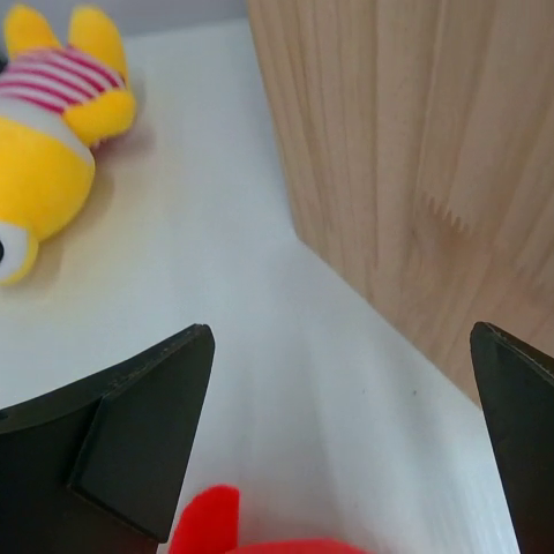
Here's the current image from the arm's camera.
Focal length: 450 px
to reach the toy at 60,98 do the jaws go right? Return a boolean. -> False
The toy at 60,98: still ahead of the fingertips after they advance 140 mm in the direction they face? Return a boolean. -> True
